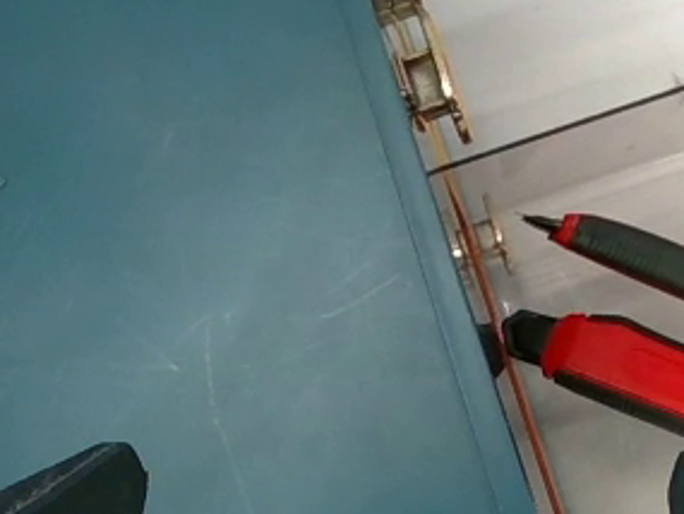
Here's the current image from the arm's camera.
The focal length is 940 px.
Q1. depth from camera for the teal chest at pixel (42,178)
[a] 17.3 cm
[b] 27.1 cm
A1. [b]

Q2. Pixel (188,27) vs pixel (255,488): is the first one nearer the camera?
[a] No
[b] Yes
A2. [a]

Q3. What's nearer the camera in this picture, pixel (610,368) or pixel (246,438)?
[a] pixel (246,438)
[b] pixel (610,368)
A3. [a]

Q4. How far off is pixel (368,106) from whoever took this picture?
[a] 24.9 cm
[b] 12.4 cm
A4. [a]

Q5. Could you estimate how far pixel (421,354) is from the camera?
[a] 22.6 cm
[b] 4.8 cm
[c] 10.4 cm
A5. [a]

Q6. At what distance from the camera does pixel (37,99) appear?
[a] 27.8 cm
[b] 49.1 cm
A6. [a]

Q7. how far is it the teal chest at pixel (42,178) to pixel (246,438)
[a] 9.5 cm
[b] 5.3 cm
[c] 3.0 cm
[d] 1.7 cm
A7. [a]

